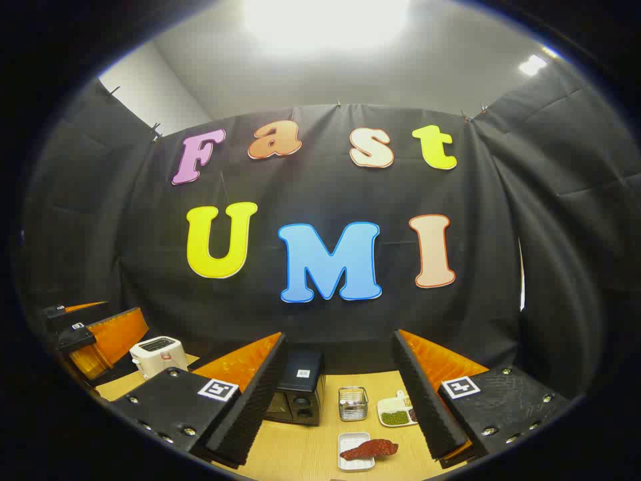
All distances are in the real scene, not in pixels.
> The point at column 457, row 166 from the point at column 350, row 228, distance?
0.624 m
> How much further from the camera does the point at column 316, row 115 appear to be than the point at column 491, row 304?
0.239 m
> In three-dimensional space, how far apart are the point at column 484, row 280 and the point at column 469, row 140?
0.811 m
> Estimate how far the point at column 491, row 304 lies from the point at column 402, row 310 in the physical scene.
0.388 m
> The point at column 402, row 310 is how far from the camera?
0.693 m
